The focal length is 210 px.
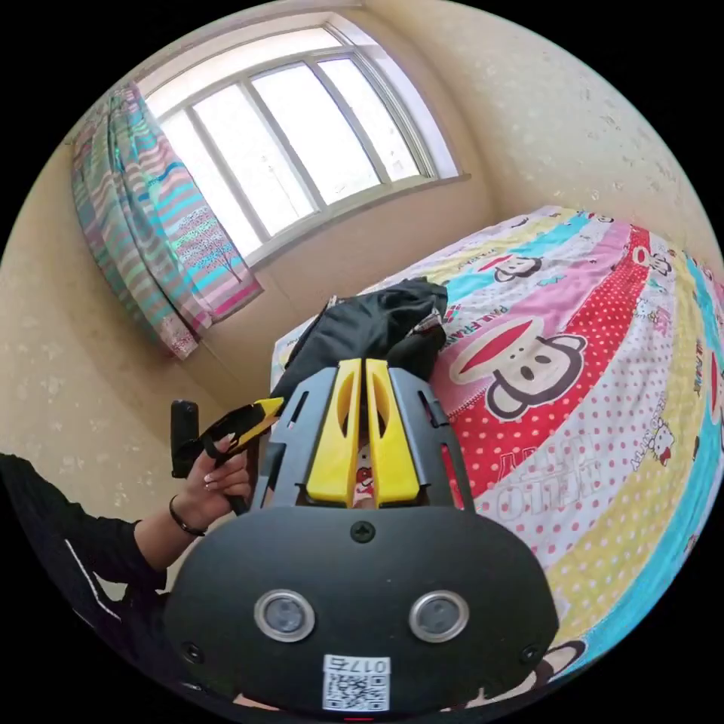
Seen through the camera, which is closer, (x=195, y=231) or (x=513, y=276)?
(x=513, y=276)

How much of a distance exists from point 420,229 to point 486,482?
1384 millimetres

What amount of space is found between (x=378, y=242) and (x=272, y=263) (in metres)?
0.607

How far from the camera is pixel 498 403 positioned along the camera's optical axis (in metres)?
0.249

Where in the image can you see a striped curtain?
(158, 226)

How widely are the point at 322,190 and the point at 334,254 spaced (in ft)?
1.614

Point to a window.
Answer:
(302, 158)

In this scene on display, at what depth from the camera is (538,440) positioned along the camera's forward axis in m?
0.188

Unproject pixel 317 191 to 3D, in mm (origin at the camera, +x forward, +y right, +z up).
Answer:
(1005, -277, 1080)

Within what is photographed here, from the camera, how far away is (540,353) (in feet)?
0.874

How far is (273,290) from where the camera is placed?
1.057m

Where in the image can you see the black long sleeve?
[369, 324]

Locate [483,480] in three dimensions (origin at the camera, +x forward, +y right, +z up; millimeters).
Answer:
(194, 134, -124)

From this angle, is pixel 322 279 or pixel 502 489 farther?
pixel 322 279

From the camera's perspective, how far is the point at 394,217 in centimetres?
105.2

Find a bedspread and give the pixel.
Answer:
[603,422]

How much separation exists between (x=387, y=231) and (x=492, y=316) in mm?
999

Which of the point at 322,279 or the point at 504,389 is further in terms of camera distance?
the point at 322,279

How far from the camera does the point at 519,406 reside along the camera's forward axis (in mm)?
230

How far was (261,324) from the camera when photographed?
3.687 feet

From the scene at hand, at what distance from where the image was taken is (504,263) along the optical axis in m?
0.506
